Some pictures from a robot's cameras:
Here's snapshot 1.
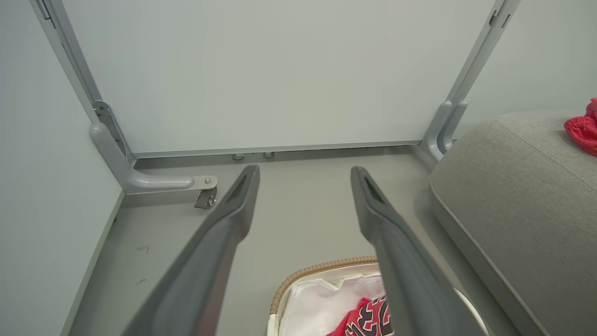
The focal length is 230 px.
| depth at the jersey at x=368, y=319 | 36.0 centimetres |
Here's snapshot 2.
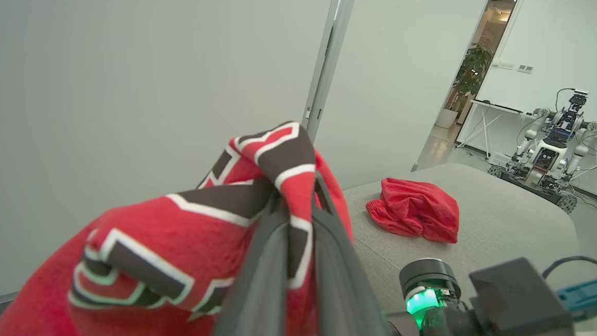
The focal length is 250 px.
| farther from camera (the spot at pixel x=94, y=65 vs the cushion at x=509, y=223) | the cushion at x=509, y=223 |
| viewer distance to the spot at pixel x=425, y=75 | 111.2 centimetres |
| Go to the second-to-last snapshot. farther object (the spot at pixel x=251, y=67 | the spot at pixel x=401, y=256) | the spot at pixel x=251, y=67 |
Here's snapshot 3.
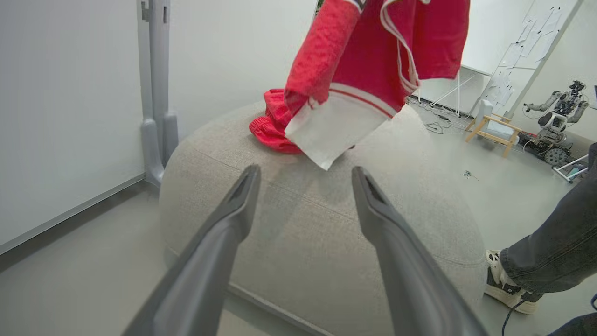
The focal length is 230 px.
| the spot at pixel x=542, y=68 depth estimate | 214.2 centimetres |
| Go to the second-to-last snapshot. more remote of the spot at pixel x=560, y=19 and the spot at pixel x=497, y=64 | the spot at pixel x=497, y=64 |
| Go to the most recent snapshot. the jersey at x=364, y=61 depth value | 25.4 centimetres |
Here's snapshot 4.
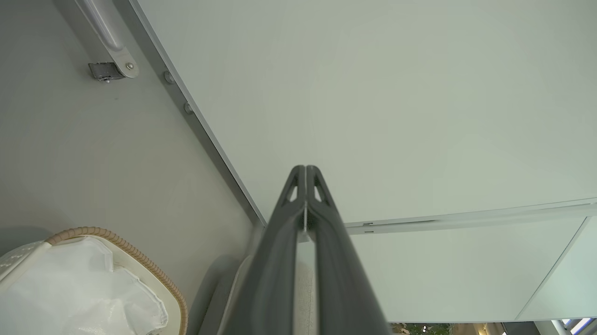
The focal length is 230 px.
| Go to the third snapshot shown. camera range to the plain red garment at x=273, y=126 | 35.6 centimetres |
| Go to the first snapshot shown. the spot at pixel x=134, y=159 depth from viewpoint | 61.3 centimetres |
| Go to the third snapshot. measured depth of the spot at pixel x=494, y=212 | 123.1 centimetres |
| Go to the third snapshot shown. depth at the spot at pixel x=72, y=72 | 37.7 centimetres |
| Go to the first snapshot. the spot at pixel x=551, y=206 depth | 34.1 centimetres |
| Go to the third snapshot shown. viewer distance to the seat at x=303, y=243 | 31.0 centimetres |
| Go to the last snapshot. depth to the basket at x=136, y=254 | 33.9 centimetres |
